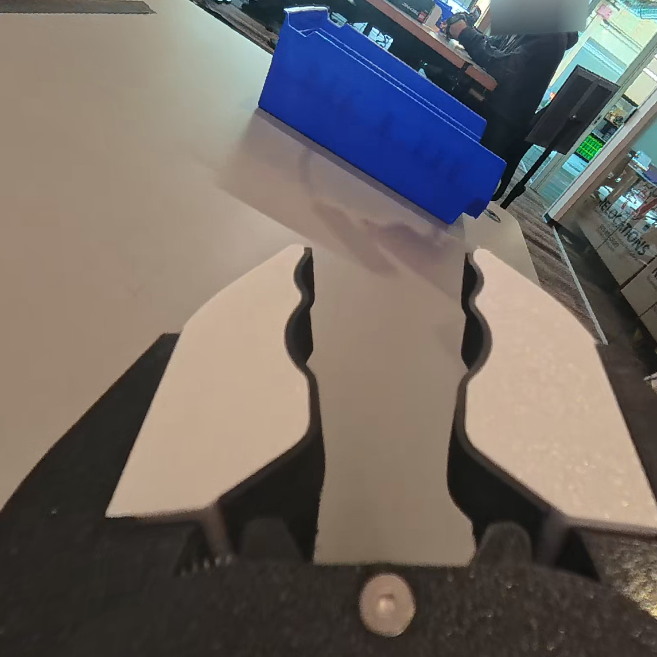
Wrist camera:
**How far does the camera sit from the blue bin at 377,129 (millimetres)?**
490

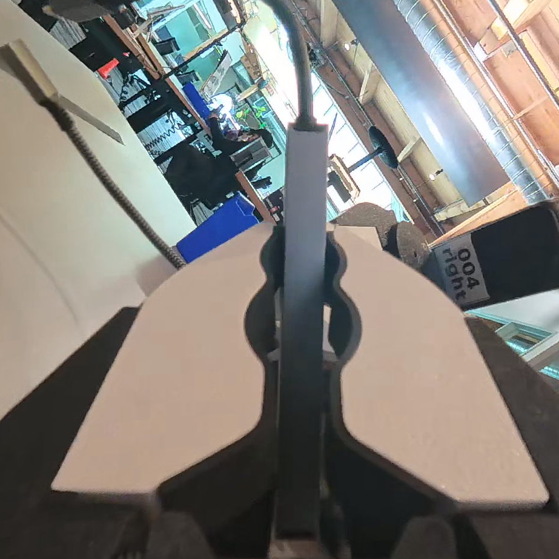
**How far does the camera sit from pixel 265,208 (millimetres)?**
1928

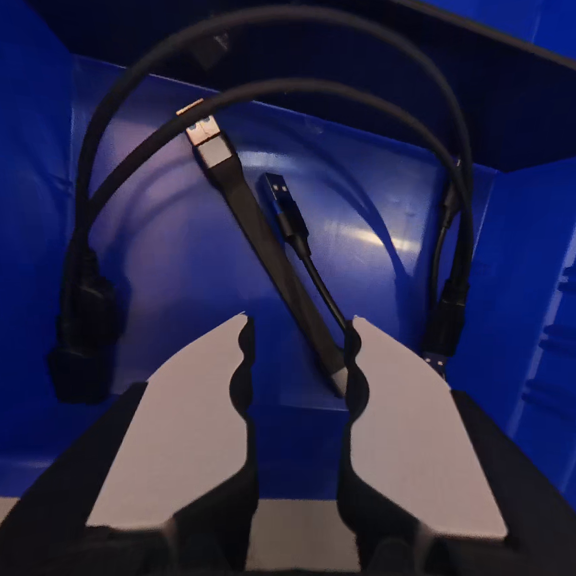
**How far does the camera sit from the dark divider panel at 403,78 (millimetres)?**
121

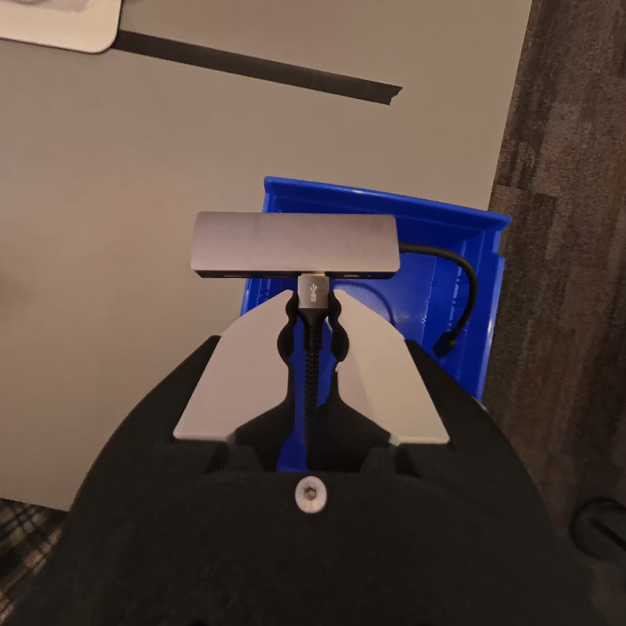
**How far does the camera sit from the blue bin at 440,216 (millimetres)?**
237

